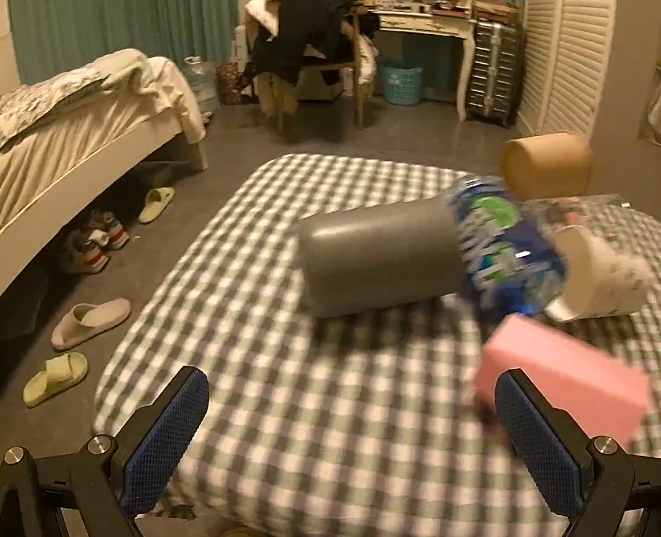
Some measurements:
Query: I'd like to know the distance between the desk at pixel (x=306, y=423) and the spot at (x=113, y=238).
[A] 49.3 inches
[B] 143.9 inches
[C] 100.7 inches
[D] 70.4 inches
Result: A
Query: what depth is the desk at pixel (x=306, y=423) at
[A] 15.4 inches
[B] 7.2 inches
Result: B
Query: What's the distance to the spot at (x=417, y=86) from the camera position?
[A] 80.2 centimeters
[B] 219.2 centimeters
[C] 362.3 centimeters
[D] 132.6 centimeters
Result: B
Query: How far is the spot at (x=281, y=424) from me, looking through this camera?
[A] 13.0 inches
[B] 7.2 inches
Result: B
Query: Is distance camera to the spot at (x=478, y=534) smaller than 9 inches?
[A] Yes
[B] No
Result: A
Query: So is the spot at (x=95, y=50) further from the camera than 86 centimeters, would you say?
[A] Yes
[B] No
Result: A
